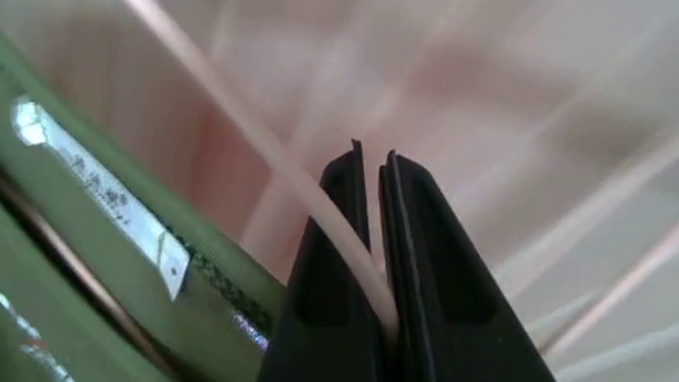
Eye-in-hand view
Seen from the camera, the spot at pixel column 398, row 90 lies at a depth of 53.4 centimetres.
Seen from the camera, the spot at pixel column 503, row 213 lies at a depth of 74.3 centimetres.
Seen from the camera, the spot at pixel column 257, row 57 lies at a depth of 50.4 centimetres.
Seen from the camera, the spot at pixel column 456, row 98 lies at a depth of 54.3 centimetres.
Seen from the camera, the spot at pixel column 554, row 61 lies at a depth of 49.6 centimetres.
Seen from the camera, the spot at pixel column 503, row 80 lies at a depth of 51.8 centimetres.
